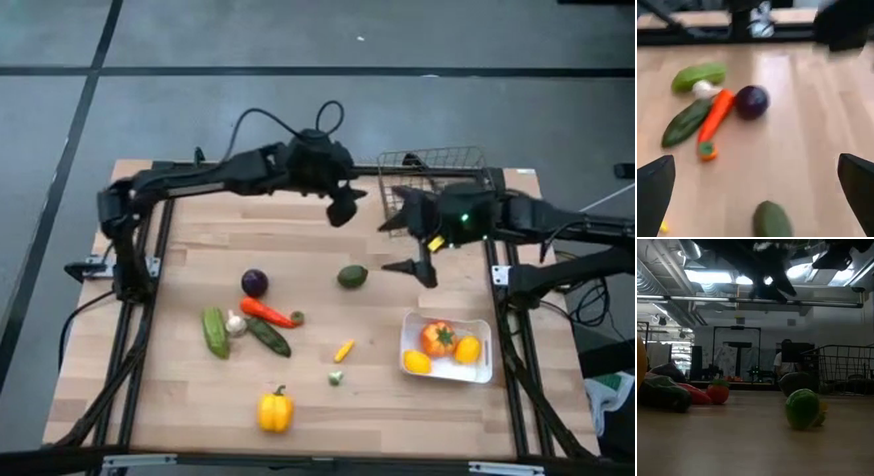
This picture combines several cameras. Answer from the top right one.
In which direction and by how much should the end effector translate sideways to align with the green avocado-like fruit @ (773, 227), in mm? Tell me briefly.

45 mm right, roughly.

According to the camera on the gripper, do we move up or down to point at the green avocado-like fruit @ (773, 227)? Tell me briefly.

Down, toward the green avocado-like fruit @ (773, 227).

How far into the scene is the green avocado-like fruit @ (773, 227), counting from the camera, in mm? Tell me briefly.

The depth is 303 mm.

